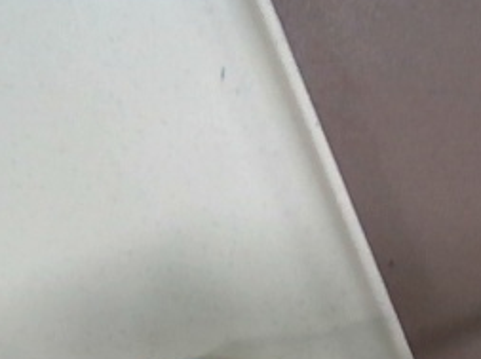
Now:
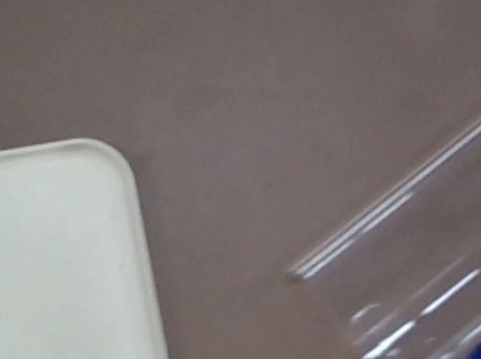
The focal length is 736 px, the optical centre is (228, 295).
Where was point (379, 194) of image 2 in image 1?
out of view
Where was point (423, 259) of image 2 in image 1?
out of view
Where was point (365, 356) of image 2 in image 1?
out of view
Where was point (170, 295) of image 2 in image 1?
[351, 118]
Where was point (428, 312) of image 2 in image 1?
out of view
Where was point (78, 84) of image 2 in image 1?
out of view
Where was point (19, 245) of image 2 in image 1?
out of view
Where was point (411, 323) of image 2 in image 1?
out of view
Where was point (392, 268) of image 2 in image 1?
out of view
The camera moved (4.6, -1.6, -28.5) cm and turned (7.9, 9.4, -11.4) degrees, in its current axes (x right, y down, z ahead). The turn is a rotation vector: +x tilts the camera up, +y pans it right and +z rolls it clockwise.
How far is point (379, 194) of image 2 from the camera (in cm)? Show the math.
Match in image 1: out of view, so can't triangulate
Depth by eye ≈ 50.6 cm
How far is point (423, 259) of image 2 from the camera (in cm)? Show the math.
Match in image 1: out of view, so can't triangulate
Depth by eye ≈ 51.0 cm
